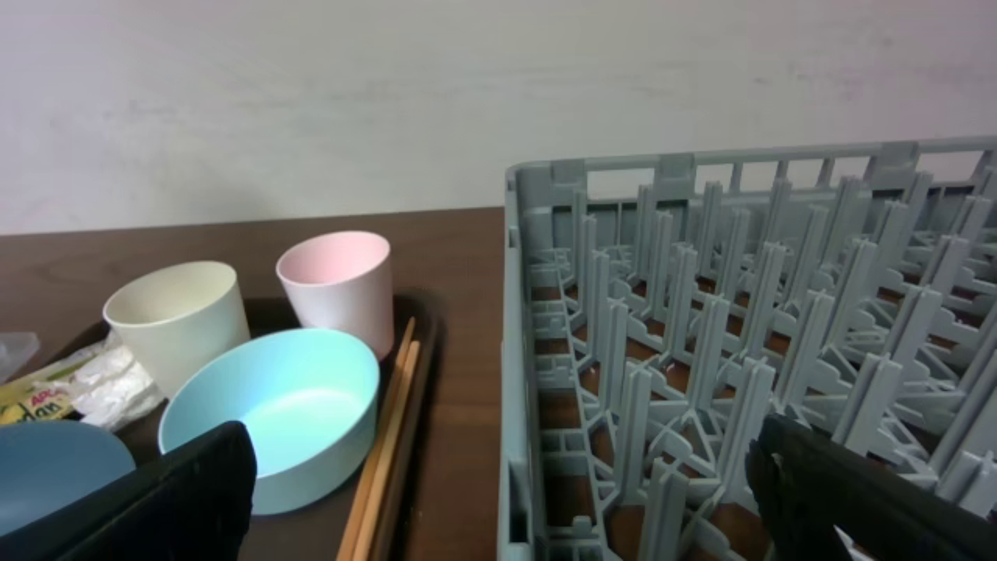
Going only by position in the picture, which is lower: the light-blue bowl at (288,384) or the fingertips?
The fingertips.
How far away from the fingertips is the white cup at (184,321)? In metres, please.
0.273 metres.
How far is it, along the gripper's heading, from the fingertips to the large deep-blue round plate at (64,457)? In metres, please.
0.132 metres.
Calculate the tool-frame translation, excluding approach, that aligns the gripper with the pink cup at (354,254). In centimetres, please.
Left 10.5 centimetres; down 6.9 centimetres.
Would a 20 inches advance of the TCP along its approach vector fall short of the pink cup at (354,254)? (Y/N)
N.
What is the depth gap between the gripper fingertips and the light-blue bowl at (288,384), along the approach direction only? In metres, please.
0.202 metres.
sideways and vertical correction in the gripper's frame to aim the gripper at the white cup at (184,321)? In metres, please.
Left 0.184 metres; down 0.076 metres.
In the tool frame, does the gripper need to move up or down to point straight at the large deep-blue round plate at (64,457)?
Down.
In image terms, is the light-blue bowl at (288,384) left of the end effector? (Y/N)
Y.
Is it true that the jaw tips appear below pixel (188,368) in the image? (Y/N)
Y.
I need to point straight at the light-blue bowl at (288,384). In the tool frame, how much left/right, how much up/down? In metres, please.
Left 0.137 metres; down 0.131 metres.
